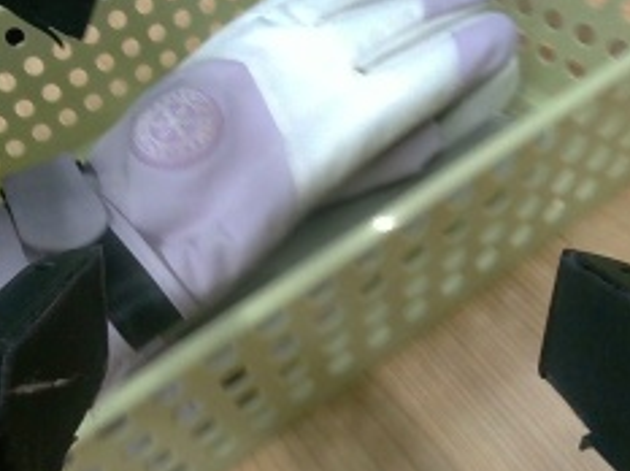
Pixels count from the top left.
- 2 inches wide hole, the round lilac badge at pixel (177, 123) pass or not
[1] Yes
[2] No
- 1
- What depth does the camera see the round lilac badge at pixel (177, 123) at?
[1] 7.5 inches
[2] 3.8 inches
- 1
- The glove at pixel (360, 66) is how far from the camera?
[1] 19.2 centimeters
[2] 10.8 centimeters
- 1
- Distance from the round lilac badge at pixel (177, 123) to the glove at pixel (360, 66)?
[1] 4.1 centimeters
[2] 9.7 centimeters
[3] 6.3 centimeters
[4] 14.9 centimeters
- 3
